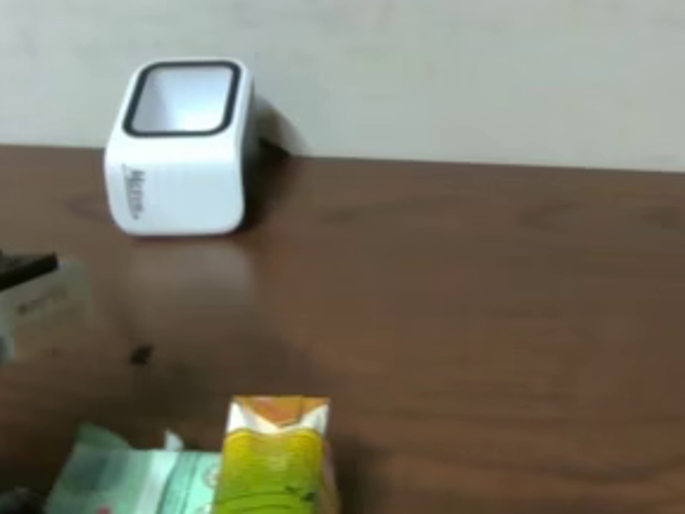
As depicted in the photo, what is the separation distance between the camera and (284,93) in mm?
620

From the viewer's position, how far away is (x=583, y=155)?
587mm

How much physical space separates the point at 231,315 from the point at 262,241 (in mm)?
86

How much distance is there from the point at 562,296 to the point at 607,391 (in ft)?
0.277

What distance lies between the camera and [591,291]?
439 mm

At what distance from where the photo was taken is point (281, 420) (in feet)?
0.917

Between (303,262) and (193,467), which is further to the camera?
(303,262)

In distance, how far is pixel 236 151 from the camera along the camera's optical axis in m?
0.501

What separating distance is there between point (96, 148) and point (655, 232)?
1.507ft

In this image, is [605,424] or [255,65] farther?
[255,65]

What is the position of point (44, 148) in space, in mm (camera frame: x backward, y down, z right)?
(-685, -92, -251)

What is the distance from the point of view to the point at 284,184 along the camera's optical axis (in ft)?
1.953

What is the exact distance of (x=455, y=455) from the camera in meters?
0.336

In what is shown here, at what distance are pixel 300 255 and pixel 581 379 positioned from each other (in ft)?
0.660

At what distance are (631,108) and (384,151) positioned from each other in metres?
0.195

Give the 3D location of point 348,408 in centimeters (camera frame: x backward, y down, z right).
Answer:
(-36.9, 7.2, 0.4)

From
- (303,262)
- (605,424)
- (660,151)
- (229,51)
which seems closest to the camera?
(605,424)

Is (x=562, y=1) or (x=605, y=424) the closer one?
(x=605, y=424)

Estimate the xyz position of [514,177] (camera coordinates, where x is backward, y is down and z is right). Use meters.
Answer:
(-0.580, -0.061, 0.132)

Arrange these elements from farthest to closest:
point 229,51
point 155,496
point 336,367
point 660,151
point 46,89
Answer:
point 46,89 > point 229,51 > point 660,151 > point 336,367 > point 155,496

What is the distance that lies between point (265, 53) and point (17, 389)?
31.9cm

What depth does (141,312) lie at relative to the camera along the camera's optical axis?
0.453m

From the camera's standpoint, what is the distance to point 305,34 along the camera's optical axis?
591mm
